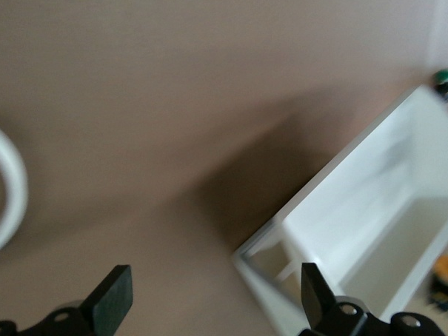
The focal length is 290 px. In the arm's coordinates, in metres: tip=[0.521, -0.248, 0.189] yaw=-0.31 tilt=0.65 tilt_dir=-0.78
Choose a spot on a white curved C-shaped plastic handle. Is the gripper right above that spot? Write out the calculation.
White curved C-shaped plastic handle: pixel (10, 166)
Spot straight below the gripper: (125, 166)
Gap right in the image ≈ -0.096 m
Gap up in the image ≈ 0.030 m
Image right, in the arm's axes = (cos(yaw), sin(yaw)) = (cos(-0.31), sin(-0.31)) = (0.952, -0.305)
Image up, in the arm's axes = (-sin(yaw), cos(yaw)) = (0.305, 0.952)
Move = gap right × image right + gap up × image up = -0.096 × (0.952, -0.305) + 0.030 × (0.305, 0.952) = (-0.082, 0.058) m
Goal = tip + move = (0.521, -0.248) + (-0.082, 0.058) = (0.439, -0.190) m
Length of the move = √((-0.082)² + 0.058²) = 0.100 m
Lined up (within 0.02 m)? 0.100 ≥ 0.02, so no
